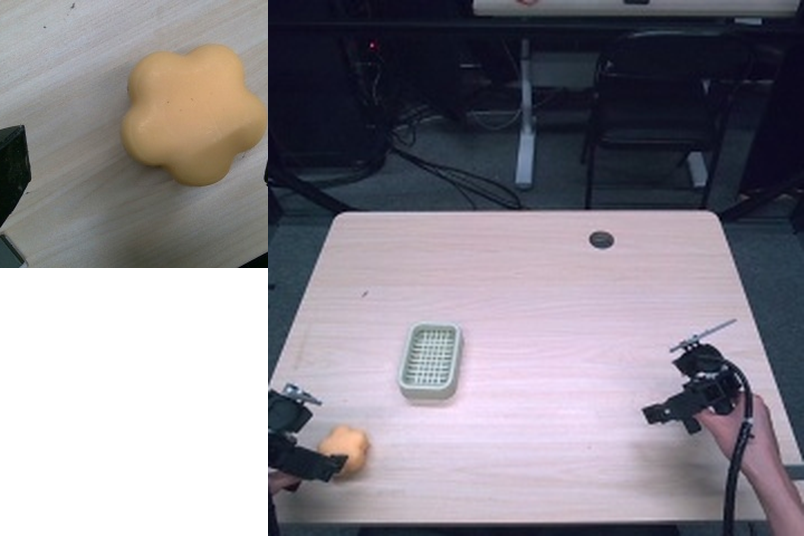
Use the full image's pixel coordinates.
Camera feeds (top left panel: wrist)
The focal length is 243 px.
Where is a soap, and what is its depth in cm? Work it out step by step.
Pixel: (194, 112)
Edges: (140, 161), (239, 61)
Span in pixels = √((239 − 140)² + (161 − 61)²) = 141 px
True span ≈ 6.0 cm
Depth = focal length × true span ÷ span in pixels = 243 × 6.0 ÷ 141 = 10.3 cm
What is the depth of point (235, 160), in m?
0.134
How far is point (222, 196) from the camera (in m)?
0.133
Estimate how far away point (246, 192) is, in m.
0.133
